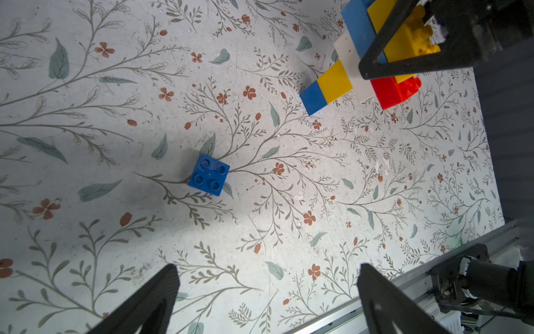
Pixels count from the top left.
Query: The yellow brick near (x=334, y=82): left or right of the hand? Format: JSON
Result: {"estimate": "right"}
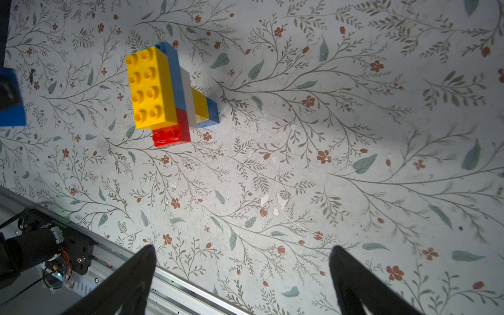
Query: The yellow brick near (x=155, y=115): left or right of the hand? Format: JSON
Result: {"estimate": "left"}
